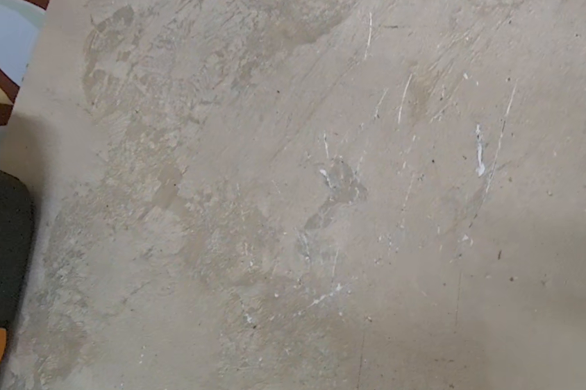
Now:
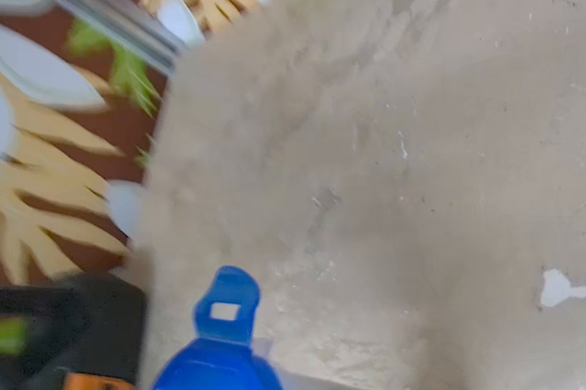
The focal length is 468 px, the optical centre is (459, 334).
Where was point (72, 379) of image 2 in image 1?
out of view
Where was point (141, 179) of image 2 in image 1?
[42, 1]
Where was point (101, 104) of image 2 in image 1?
out of view
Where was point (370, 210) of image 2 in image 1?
[412, 233]
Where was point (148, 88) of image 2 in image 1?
out of view
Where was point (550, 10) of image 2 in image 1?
out of view
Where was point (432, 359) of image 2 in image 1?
out of view
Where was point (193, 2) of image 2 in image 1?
out of view
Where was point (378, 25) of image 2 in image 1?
out of view
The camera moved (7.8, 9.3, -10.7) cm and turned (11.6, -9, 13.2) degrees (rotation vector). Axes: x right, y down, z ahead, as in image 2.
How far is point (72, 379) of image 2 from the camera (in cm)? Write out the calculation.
Same point in image 1: out of view, so can't triangulate
Depth ≈ 44.6 cm
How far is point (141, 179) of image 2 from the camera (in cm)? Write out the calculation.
Same point in image 1: (42, 1)
Lens distortion: small, but non-square pixels can throw off triangulation
Depth ≈ 64.1 cm
